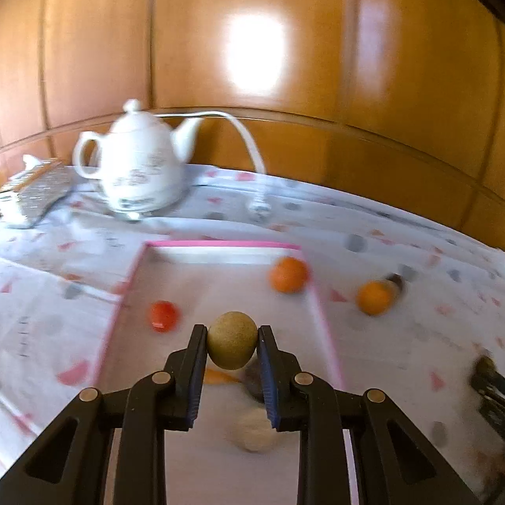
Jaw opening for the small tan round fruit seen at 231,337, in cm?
2.3 cm

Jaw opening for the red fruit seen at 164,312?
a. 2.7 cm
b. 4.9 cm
a

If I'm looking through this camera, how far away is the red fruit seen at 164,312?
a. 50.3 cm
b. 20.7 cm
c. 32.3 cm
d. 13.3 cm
b

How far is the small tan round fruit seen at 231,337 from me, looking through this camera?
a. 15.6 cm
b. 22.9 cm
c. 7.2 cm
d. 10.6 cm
d

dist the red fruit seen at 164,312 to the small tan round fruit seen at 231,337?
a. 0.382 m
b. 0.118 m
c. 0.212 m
b

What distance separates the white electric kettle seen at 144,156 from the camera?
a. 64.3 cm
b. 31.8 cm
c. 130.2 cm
b

